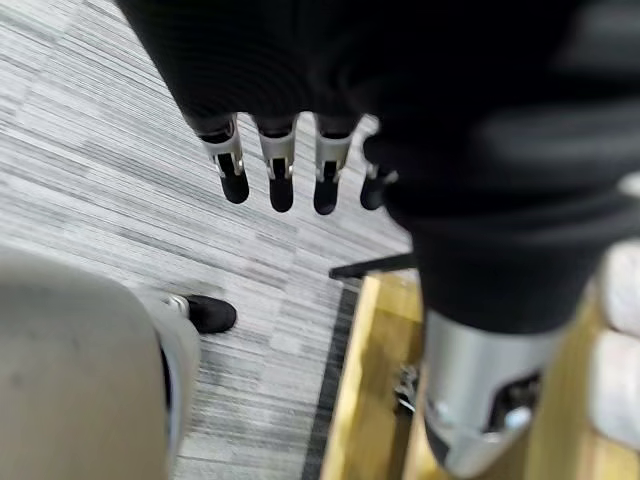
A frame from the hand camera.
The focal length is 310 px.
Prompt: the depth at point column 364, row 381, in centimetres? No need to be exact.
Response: The depth is 58 centimetres.

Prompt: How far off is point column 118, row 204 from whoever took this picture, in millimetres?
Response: That's 540 millimetres.

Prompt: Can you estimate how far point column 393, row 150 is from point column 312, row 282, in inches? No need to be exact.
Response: Close to 24 inches.

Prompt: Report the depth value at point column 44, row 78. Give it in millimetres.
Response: Maybe 517 millimetres.

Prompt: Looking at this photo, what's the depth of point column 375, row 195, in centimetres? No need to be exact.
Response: 15 centimetres.

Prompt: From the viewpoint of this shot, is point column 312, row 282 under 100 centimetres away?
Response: Yes.

